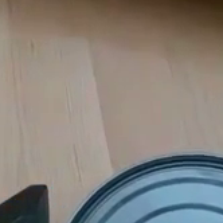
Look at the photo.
Need depth of the spot at (x=55, y=161) from the camera. In centimeters, please.
24.0

depth from camera for the spot at (x=22, y=99)
In centimeters, please.
25.4

camera to the spot at (x=39, y=156) distance pls
In centimeters, please.
24.0

How far off is the spot at (x=92, y=23) from whoever took this picture, in centimeters?
28.1

Looking at this photo, what's the depth of the spot at (x=18, y=4), in centimeters?
28.4

